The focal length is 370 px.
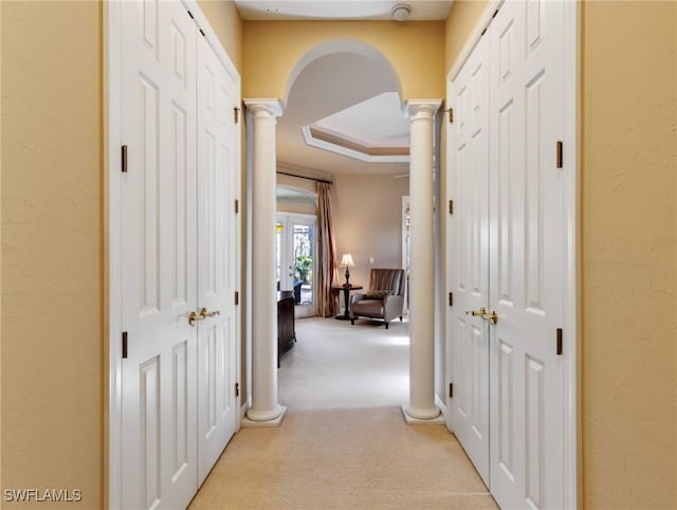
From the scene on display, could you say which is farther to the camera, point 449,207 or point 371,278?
point 371,278

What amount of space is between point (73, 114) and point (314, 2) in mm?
2053

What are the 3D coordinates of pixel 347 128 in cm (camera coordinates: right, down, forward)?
(15, -210, 618)

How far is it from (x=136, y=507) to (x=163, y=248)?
96cm

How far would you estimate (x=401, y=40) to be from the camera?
9.00 ft

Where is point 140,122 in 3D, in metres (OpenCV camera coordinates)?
(-0.73, -0.49, 1.36)

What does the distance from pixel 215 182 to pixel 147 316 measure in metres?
1.02

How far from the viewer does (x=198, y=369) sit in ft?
6.28

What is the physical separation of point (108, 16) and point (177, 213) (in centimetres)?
76

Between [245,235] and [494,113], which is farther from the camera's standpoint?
[245,235]

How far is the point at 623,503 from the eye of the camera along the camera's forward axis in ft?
3.27

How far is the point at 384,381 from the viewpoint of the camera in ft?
11.9

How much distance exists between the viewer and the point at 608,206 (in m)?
1.05

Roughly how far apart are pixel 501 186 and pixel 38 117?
173 cm

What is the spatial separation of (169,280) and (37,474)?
80cm

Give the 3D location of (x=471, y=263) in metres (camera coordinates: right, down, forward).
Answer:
(0.78, 0.05, 2.20)

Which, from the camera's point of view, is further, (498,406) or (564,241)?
(498,406)

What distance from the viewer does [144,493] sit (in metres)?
1.40

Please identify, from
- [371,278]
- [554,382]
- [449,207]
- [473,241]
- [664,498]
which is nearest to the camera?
[664,498]

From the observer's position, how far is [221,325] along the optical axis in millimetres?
2275

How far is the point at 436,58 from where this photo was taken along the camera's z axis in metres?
2.75

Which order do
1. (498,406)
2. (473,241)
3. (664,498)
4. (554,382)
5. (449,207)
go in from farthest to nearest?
1. (449,207)
2. (473,241)
3. (498,406)
4. (554,382)
5. (664,498)

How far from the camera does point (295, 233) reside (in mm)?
7605
